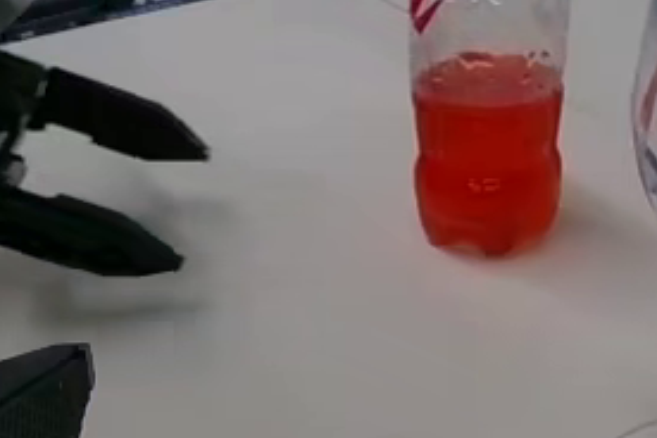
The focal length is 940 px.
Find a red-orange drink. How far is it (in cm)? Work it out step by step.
Position in the image: (486, 110)
Edge pixels: (420, 154), (558, 154)
Size in pixels = 558 - 420 = 138 px
Actual size ≈ 5.4 cm
Distance = focal length * actual size / size in pixels = 940 * 5.4 / 138 = 36.8 cm
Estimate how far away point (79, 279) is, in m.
0.390
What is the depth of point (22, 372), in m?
0.089
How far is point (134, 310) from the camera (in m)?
0.369
